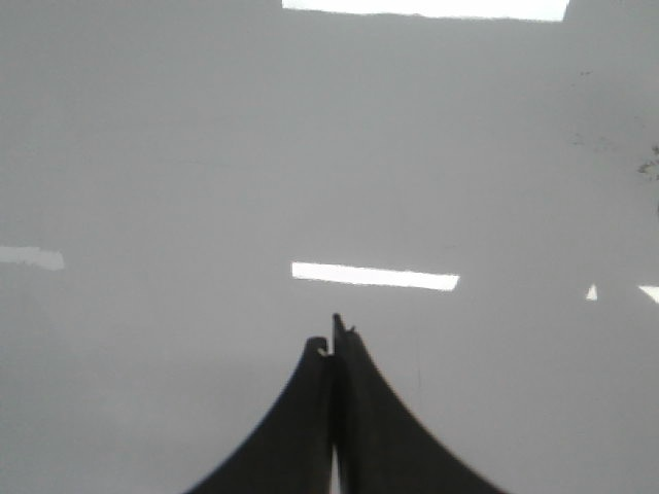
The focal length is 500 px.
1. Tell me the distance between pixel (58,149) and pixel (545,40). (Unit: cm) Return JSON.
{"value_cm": 37.0}
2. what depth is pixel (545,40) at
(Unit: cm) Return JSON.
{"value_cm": 38.2}
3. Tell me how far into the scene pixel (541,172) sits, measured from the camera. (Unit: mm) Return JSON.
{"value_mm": 370}
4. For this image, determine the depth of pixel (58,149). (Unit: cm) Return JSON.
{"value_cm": 37.1}
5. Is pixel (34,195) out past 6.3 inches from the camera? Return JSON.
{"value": true}
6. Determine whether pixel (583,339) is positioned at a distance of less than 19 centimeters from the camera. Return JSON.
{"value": false}
